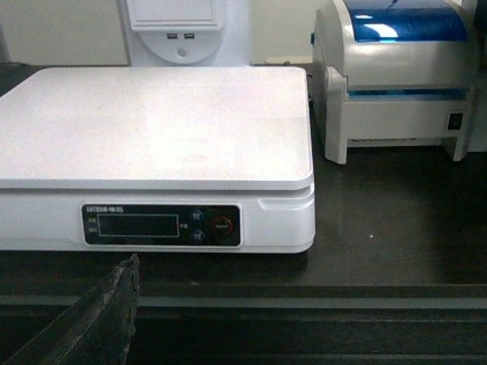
Forward gap along the gripper's axis between gripper tips and the white scale near (80, 185), in cm?
24.0
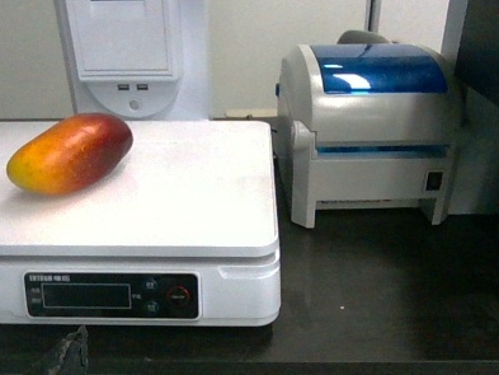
Forward gap along the gripper's axis between gripper tips and the white scale near (53, 257), in cm?
24.1
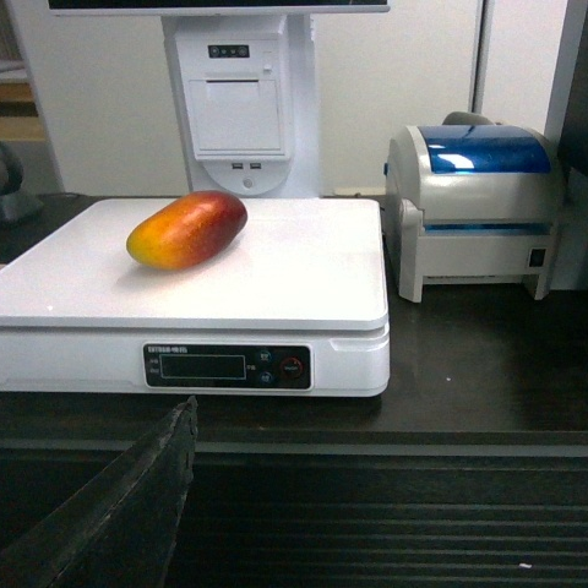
Forward gap along the gripper's axis between gripper tips and the mango near (197, 226), in cm?
32.7
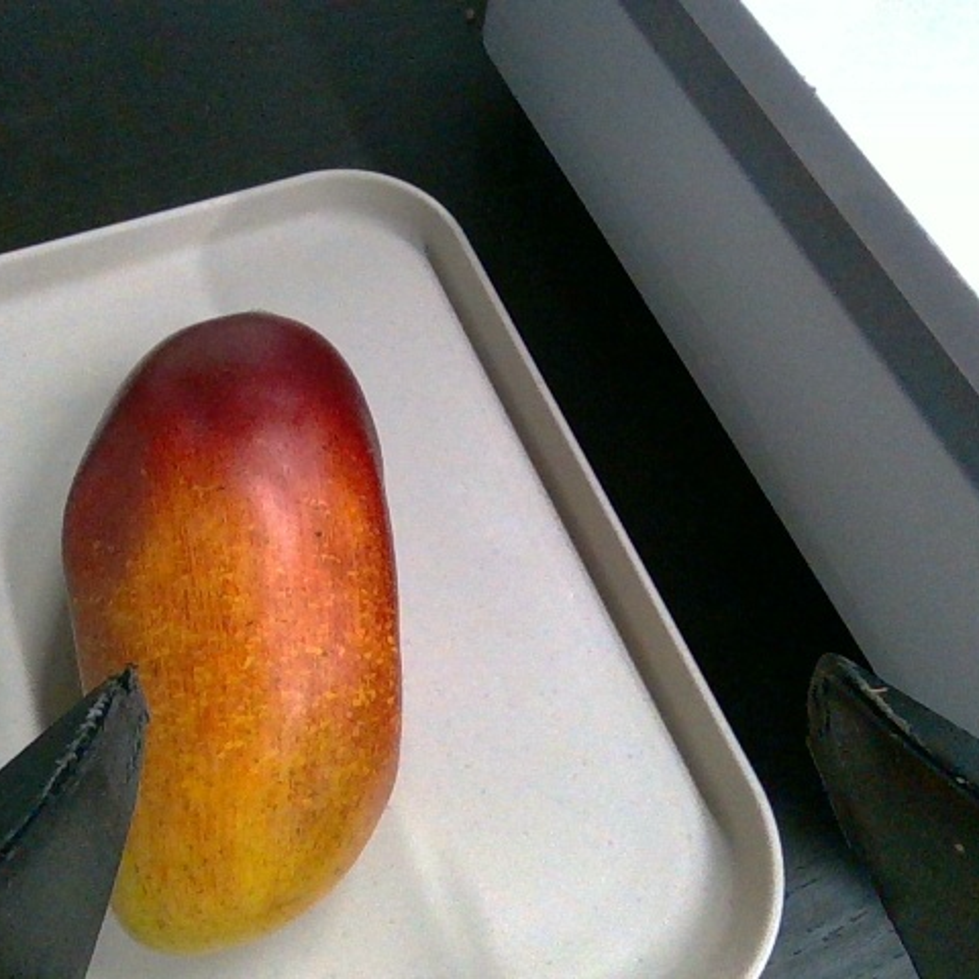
Forward gap along the gripper's axis between gripper tips and the mango near (229, 551), in cm?
3.6
